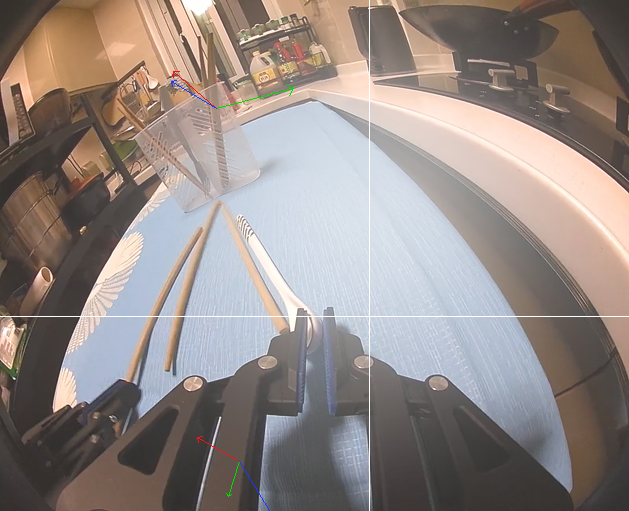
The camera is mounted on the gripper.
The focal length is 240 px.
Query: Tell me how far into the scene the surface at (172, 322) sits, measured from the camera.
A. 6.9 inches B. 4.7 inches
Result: A
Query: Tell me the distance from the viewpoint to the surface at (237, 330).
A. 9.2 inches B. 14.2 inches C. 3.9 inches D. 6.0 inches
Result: D
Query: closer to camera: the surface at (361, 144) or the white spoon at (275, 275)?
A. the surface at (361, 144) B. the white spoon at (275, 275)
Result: B
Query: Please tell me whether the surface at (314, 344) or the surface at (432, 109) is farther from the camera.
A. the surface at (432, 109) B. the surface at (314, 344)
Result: A
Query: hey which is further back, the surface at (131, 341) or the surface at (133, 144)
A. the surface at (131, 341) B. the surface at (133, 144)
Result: B
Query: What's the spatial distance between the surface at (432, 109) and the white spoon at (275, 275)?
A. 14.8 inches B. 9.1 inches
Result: B
